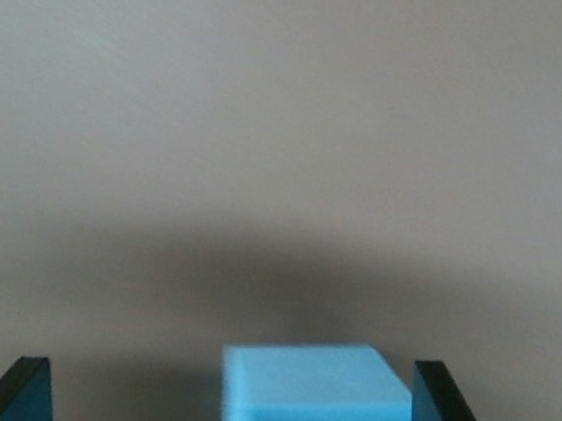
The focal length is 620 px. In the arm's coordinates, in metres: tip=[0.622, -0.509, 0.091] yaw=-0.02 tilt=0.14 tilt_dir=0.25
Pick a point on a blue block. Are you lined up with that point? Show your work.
Blue block: pixel (315, 417)
Spot straight below the gripper: (218, 278)
Error right in the picture ≈ 0.020 m
Error up in the picture ≈ -0.010 m
Picture right, in the arm's axes = (cos(yaw), sin(yaw)) = (cos(-0.02), sin(-0.02)) = (1.000, -0.020)
Picture up, in the arm's axes = (-sin(yaw), cos(yaw)) = (0.020, 1.000)
Move = error right · picture right + error up · picture up = 0.020 · (1.000, -0.020) + (-0.010) · (0.020, 1.000) = (0.020, -0.010) m
New position = tip + move = (0.622, -0.509) + (0.020, -0.010) = (0.642, -0.519) m
Distance to move = √(0.020² + (-0.010)²) = 0.022 m
Lined up (within 0.02 m)? 0.022 ≥ 0.02, so no
